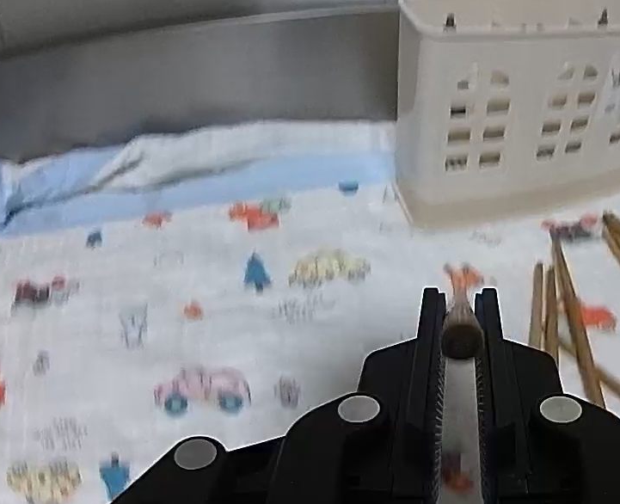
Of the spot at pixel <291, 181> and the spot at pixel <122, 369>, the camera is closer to the spot at pixel <122, 369>.
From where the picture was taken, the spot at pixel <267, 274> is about 13.2 inches away.
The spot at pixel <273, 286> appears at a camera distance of 12.9 inches.
